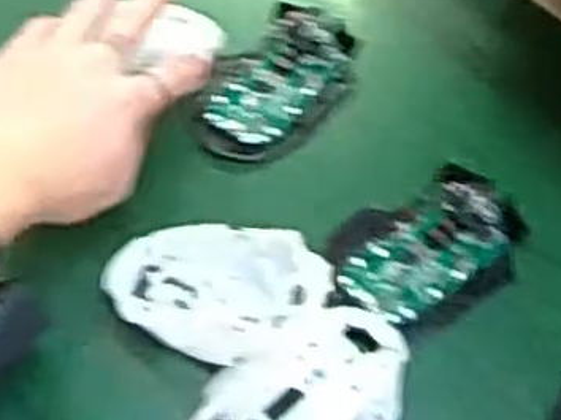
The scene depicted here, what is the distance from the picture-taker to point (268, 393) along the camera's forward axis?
0.477m

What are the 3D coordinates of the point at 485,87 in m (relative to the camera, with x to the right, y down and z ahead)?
(0.119, -0.071, 0.617)

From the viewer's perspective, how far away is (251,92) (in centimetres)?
60.3

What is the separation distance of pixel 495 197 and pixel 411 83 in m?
0.092

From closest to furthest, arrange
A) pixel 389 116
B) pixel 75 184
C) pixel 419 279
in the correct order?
pixel 75 184 < pixel 419 279 < pixel 389 116

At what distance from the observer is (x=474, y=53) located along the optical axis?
2.070 feet

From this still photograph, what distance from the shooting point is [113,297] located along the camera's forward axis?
0.513 meters

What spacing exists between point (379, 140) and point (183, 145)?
0.113 m

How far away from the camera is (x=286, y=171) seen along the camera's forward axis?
1.944 ft

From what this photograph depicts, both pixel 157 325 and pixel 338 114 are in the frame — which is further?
pixel 338 114

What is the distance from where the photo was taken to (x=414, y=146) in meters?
0.599

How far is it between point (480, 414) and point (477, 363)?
0.026m

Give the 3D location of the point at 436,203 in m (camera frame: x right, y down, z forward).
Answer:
(0.083, -0.003, 0.566)

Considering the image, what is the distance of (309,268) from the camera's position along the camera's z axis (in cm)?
50.1

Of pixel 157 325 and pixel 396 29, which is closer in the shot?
pixel 157 325

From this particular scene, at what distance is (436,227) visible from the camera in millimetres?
558

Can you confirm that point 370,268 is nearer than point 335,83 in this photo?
Yes

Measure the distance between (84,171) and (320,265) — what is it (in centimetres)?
12.2

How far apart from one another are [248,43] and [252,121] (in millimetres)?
62

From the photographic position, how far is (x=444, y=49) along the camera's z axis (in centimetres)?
63.1

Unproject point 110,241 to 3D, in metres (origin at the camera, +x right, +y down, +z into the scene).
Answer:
(-0.092, 0.017, 0.557)

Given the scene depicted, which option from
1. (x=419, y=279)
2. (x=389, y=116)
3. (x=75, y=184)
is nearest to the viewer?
(x=75, y=184)

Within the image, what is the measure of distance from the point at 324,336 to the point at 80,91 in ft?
0.543
